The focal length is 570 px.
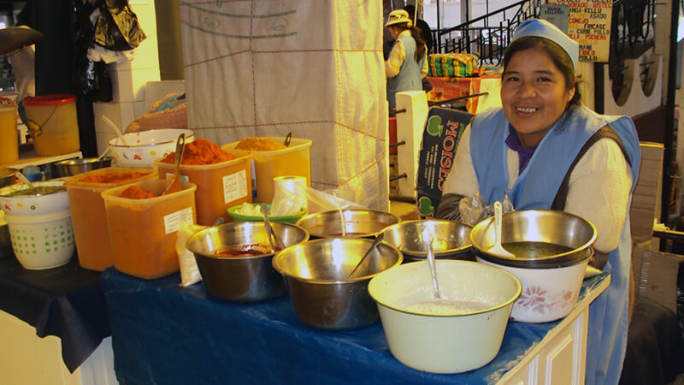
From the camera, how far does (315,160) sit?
3.13 metres

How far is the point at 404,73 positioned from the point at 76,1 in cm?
346

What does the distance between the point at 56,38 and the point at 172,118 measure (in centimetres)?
147

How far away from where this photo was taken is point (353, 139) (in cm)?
321

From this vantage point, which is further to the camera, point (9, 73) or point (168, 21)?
point (9, 73)

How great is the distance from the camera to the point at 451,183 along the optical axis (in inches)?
98.7

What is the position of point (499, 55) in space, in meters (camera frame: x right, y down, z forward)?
(3.32, -2.89, 12.06)

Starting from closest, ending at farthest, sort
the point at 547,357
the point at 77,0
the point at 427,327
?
1. the point at 427,327
2. the point at 547,357
3. the point at 77,0

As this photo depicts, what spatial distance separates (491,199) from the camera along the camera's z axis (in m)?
2.37

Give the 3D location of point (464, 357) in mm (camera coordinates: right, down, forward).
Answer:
(255, 342, 1193)

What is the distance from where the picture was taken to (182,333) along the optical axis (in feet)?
5.88

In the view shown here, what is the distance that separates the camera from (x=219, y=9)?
3.09 m

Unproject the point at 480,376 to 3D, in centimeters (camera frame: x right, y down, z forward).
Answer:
(29, 39, 121)

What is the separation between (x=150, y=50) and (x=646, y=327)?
4.12 meters

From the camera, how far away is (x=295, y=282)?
1.39m

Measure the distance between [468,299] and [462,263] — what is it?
0.09 m

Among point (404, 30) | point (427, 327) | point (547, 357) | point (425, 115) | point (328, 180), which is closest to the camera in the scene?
point (427, 327)

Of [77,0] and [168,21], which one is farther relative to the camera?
[168,21]

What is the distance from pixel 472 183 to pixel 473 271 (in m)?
1.11

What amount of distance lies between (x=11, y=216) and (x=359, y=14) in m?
1.98

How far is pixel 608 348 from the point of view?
209 cm

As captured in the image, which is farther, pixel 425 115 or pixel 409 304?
pixel 425 115

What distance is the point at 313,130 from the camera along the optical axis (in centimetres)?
309
